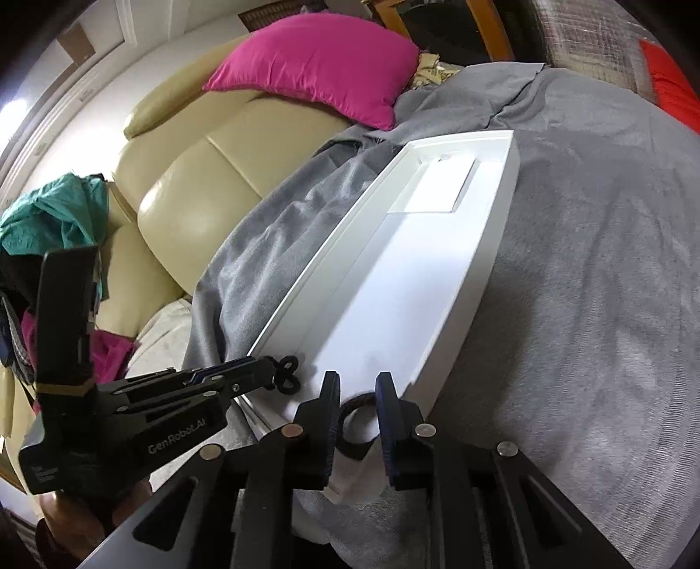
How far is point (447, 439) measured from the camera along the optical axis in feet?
0.239

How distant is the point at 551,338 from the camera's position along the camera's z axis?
129 millimetres

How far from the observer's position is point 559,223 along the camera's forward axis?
0.551 feet

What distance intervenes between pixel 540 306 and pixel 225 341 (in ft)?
1.127

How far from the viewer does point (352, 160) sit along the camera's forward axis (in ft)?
1.217

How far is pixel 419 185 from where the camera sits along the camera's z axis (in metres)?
0.272

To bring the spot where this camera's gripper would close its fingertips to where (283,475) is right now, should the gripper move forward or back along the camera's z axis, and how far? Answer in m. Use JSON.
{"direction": "back", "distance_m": 0.071}

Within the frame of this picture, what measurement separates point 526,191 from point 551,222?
0.162ft

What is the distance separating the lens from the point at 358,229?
255 mm

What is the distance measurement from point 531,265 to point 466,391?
0.104 meters

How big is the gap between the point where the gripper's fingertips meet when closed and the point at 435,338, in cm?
4.4

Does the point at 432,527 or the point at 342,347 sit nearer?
the point at 432,527

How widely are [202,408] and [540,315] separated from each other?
0.193 metres

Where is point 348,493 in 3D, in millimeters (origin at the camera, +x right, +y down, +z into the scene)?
(-3, 87, 106)

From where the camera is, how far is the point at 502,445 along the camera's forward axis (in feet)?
0.220

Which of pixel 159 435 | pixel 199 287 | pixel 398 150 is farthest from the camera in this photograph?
pixel 199 287

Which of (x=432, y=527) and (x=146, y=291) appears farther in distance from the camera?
(x=146, y=291)

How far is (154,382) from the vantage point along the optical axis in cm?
13.9

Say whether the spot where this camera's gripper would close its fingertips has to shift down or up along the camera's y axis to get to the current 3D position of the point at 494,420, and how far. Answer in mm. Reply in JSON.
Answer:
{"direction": "down", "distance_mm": 25}

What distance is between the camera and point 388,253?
238 mm

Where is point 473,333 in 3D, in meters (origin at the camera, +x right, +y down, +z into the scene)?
(0.075, 0.016, 0.159)

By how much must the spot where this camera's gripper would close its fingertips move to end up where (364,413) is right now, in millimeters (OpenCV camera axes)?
(5, 29, 29)

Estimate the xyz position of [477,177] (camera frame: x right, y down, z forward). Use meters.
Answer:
(0.129, -0.137, 0.237)

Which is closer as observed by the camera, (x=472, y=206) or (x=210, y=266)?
(x=472, y=206)

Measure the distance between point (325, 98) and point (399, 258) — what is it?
350mm

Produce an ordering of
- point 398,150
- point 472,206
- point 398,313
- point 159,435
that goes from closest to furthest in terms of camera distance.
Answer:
point 159,435 < point 398,313 < point 472,206 < point 398,150

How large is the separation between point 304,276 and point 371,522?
0.194m
